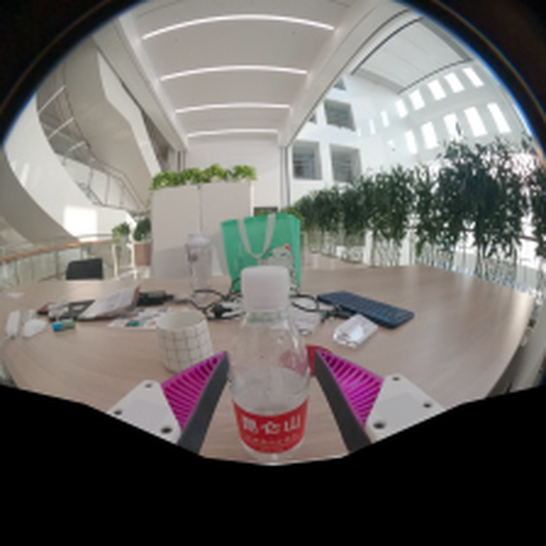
> Give a pixel on a wooden table, and its distance along the optical axis in centimetres.
column 452, row 313, 40.7 centimeters
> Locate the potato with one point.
Can't see any potato
